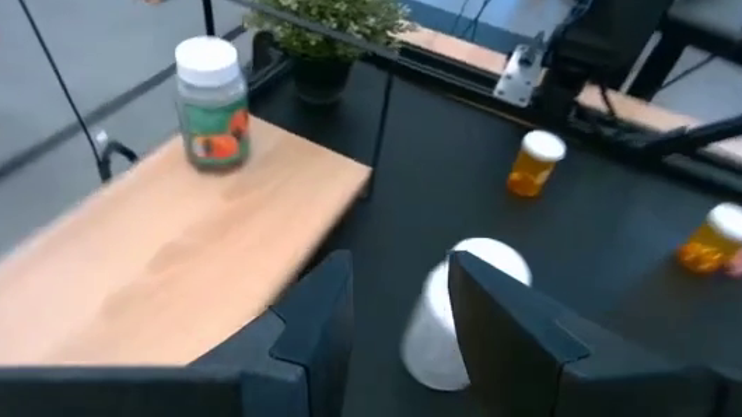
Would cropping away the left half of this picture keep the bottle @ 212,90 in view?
no

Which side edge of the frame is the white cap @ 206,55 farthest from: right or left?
right

